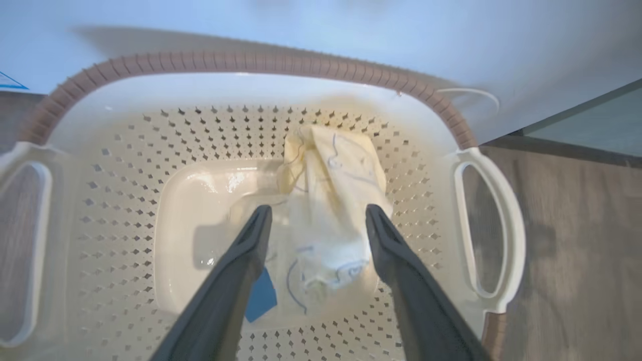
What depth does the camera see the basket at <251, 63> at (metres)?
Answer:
0.170 metres
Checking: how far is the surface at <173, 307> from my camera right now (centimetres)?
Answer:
24.2 centimetres
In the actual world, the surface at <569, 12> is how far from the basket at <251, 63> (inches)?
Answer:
7.4 inches
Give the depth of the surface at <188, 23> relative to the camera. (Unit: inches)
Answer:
5.8 inches
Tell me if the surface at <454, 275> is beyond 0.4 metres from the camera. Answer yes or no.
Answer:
no
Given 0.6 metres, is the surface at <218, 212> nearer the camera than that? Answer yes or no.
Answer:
yes
